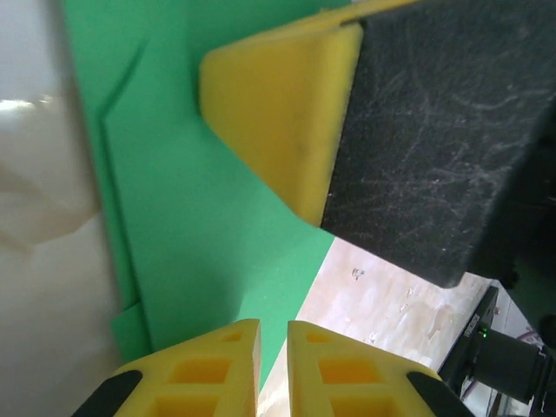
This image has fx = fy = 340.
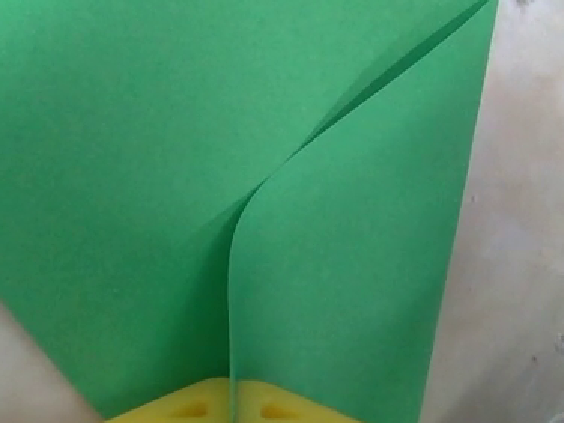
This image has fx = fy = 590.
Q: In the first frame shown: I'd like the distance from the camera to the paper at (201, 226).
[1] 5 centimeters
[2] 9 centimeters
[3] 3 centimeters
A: 2
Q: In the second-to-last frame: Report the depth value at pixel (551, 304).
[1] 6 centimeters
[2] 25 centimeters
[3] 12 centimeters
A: 1
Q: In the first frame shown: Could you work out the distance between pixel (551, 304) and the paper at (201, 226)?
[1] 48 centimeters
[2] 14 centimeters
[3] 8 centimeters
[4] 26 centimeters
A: 3
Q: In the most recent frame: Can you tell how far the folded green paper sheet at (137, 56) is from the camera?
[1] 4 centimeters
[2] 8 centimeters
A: 2
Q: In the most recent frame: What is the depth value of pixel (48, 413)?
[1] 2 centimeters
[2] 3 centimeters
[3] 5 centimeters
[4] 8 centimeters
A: 4
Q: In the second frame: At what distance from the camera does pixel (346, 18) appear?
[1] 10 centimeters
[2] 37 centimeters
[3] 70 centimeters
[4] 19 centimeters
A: 1
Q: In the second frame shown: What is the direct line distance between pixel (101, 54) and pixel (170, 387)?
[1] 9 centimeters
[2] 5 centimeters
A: 2
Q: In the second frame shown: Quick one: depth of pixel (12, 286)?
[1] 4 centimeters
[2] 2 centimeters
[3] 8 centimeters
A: 3
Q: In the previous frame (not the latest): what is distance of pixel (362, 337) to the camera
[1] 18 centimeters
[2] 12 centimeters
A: 1
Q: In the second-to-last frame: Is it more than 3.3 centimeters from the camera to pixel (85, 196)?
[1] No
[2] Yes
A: 2
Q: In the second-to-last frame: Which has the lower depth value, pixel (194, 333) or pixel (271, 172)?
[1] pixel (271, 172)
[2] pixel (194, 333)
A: 1
